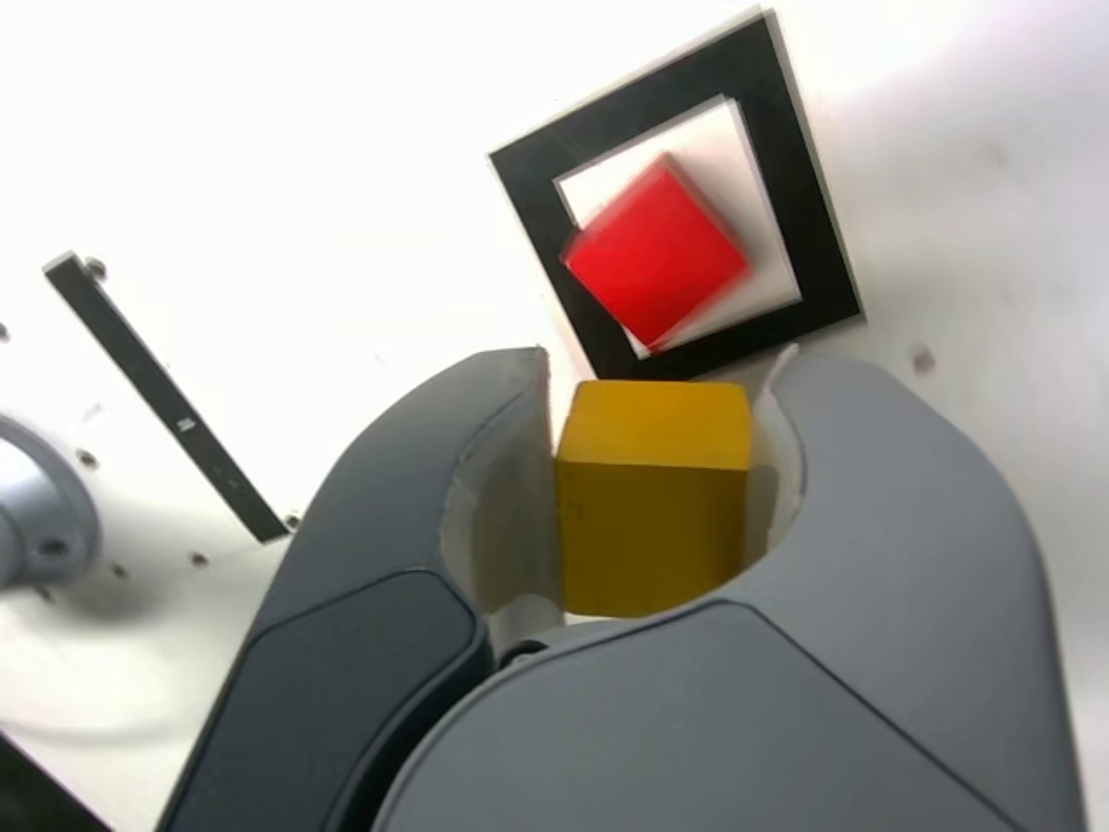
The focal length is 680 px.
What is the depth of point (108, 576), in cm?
35.8
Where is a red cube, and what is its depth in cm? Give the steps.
Position in the image: (655, 255)
Edge pixels: (600, 301), (711, 210)
Span in pixels = sqrt((711 - 600)^2 + (301 - 210)^2) = 144 px
True span: about 4.4 cm
Distance = focal length * true span / span in pixels = 680 * 4.4 / 144 = 20.8 cm
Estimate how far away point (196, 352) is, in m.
0.284
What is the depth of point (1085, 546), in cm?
27.0
